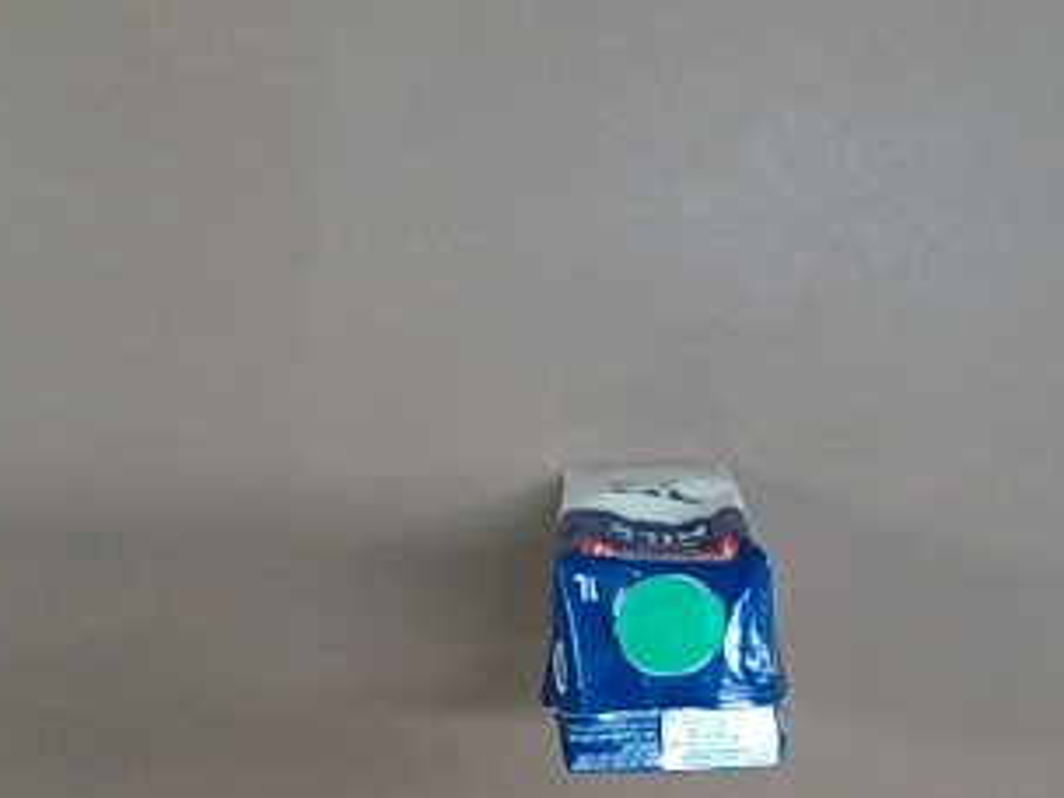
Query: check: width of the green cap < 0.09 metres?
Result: Yes
